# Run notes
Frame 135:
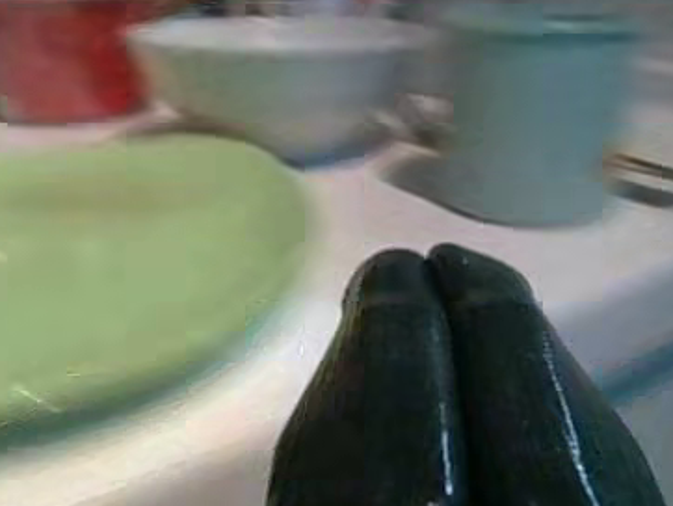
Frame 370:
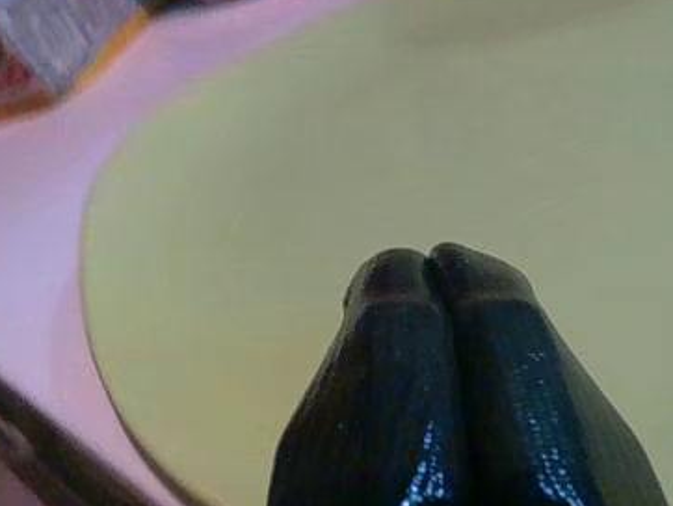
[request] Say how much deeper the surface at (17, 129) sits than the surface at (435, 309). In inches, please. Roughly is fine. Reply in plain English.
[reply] 12 inches, approximately.
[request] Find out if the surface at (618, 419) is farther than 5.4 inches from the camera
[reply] no
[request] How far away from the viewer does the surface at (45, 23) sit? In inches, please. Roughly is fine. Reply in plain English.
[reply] Maybe 14 inches.
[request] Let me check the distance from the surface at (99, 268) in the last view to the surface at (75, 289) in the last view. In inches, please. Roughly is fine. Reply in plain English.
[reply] approx 1 inch
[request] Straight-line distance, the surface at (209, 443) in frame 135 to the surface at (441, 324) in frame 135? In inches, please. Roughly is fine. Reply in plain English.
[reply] The distance is about 4 inches.
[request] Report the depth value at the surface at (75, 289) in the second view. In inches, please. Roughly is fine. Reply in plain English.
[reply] Somewhere near 9 inches.
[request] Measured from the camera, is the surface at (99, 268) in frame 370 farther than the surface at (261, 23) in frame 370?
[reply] no
